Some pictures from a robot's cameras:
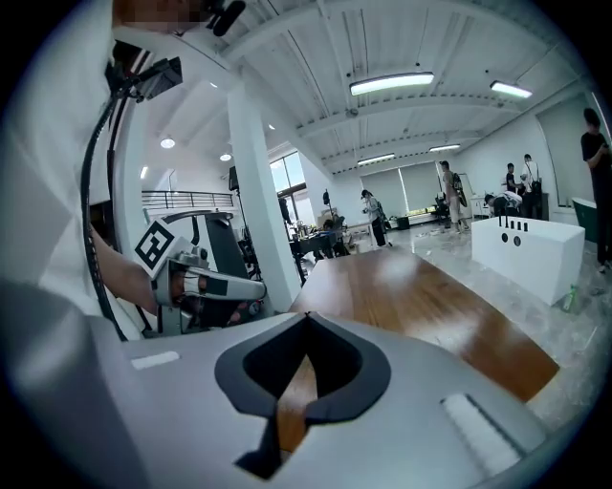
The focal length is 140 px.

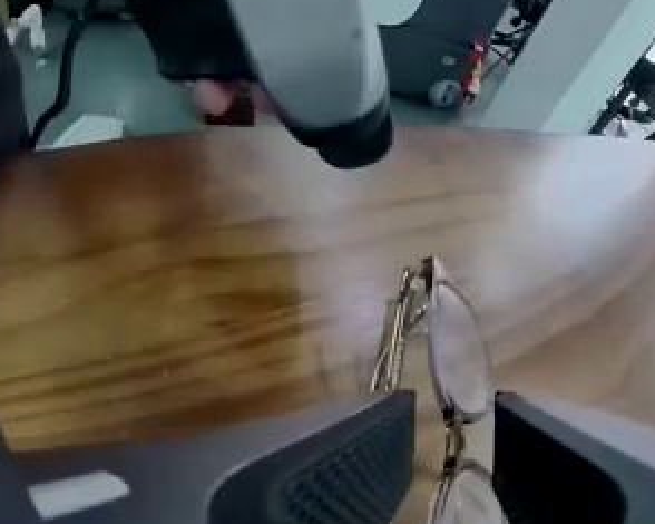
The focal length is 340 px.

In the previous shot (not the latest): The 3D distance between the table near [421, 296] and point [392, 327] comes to sixteen centimetres.
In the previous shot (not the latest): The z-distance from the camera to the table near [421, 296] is thirty-six centimetres.
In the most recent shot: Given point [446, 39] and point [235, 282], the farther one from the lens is point [446, 39].
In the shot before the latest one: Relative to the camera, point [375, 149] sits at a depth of three hundred forty-five centimetres.
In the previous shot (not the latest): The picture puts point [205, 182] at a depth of five hundred sixty-four centimetres.
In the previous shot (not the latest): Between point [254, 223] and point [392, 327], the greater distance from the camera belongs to point [254, 223].
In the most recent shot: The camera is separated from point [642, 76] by seventy-eight centimetres.
